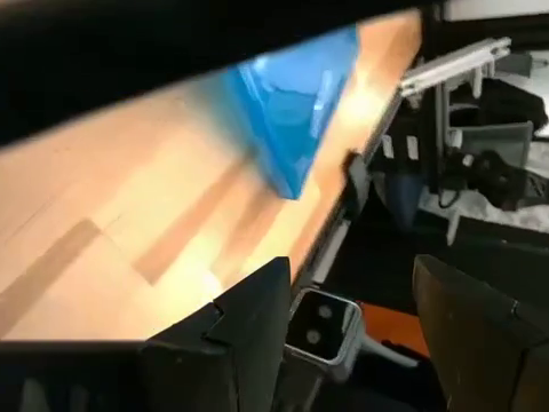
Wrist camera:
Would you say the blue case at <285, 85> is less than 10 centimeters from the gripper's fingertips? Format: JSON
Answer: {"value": false}
